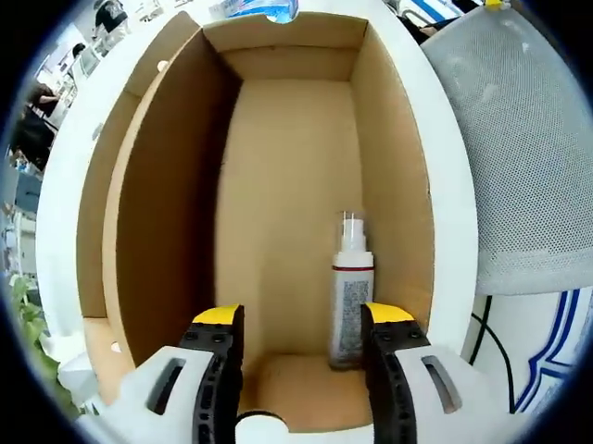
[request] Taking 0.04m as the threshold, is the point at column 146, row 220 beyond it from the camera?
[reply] yep
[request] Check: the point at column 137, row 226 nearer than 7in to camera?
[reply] yep
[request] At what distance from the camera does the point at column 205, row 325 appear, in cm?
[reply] Close to 7.9cm.
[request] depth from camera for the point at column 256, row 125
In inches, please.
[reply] 6.6in from the camera.
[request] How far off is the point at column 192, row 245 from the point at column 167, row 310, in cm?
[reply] About 5.7cm.
